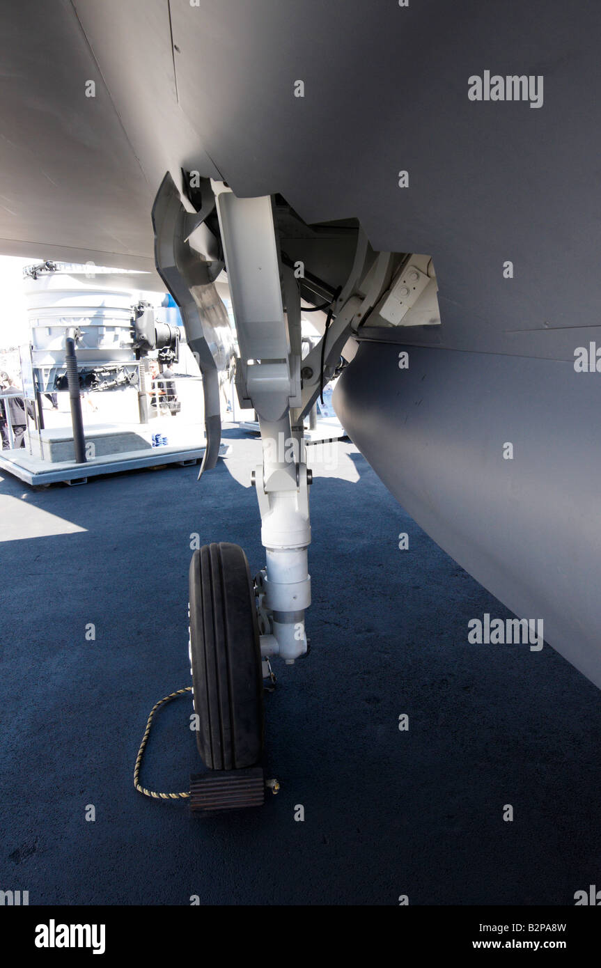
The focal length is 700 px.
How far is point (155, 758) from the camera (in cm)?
228.8
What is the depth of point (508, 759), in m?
2.217
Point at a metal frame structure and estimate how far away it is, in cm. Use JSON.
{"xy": [265, 371], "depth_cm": 175.6}
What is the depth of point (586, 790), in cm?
207.8
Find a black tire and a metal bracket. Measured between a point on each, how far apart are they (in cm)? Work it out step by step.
Black tire: at (225, 658), depth ≈ 207.2 cm
Metal bracket: at (181, 287), depth ≈ 173.9 cm
Difference across the image ≈ 101.1 cm
Depth difference = 207.2 - 173.9 = 33.3 cm
Distance = √(difference across the image² + depth difference²) = √(101.1² + 33.3²) = 106.4 cm
